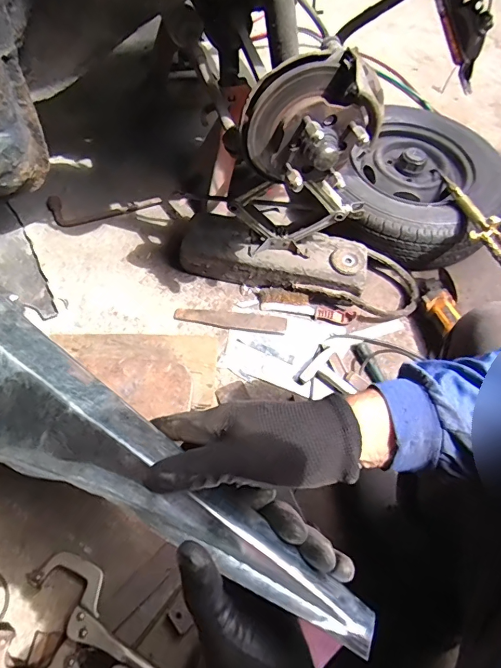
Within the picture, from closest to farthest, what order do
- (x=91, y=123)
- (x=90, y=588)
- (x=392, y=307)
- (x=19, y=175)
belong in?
(x=19, y=175)
(x=90, y=588)
(x=392, y=307)
(x=91, y=123)

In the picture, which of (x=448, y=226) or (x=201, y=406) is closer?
(x=201, y=406)

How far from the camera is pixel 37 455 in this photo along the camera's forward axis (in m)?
0.360

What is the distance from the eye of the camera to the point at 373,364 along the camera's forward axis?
0.913 metres

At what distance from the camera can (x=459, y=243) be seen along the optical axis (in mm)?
979

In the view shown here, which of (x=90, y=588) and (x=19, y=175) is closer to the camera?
(x=19, y=175)

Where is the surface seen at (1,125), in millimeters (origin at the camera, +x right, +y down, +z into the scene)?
(-266, -225, 446)

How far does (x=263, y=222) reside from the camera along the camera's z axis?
0.899 meters

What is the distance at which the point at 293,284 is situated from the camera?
96.1 centimetres

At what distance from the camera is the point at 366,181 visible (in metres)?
1.051

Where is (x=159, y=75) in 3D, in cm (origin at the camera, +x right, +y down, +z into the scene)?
(-31.1, -89.3, 138.7)

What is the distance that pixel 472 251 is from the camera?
102.3cm

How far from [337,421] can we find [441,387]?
0.274 ft

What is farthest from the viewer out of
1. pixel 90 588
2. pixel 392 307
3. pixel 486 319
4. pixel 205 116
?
pixel 392 307

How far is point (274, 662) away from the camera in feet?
0.971

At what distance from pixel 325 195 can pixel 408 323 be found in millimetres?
390

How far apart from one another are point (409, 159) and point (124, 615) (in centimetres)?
118.0

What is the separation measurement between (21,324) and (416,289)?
85.9cm

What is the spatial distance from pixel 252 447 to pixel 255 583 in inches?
3.42

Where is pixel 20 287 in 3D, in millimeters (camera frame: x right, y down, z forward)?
(-526, -110, 984)

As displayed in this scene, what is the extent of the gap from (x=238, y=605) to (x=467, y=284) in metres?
1.012

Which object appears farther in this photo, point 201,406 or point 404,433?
point 201,406

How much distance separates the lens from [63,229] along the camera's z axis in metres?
1.087
